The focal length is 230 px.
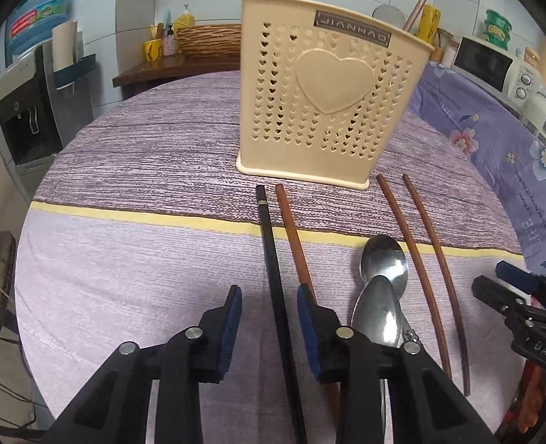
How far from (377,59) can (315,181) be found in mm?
123

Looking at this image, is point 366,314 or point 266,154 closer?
point 366,314

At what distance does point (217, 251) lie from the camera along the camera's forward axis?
147mm

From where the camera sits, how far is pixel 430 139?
0.367 metres

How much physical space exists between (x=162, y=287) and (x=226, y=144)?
0.548ft

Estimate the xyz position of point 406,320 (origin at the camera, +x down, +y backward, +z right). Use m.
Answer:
(0.066, -0.124, 0.091)

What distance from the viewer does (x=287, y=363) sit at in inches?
4.09

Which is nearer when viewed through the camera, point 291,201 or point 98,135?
point 291,201

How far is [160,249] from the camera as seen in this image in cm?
14.2

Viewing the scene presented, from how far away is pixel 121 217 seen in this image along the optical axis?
0.154 m

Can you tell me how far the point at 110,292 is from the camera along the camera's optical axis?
11.4 centimetres

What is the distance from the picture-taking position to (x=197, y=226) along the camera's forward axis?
0.159m

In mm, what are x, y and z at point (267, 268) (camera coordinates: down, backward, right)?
(29, -141, -4)

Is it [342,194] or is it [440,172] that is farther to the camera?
[440,172]

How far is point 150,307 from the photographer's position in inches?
4.51

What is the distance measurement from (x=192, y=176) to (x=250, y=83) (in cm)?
9.7

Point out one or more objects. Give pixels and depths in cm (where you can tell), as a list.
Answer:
- cream perforated utensil holder (328,96): 14.2 cm
- wooden washstand (166,66): 57.1 cm
- black chopstick (275,265): 14.1 cm
- microwave (490,66)
- water dispenser (30,107)

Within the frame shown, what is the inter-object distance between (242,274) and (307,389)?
3.17 inches
